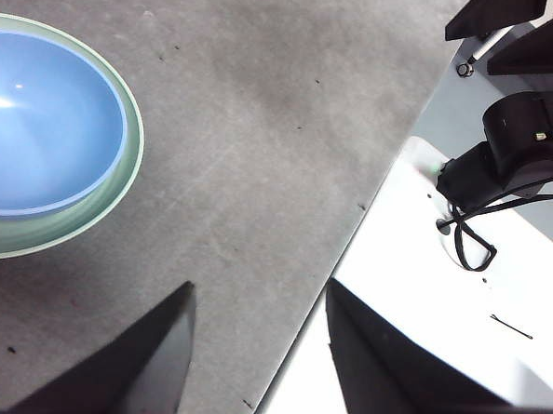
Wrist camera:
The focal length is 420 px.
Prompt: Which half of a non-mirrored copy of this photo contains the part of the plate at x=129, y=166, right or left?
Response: Left.

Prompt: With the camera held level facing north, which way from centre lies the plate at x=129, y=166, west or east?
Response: West.

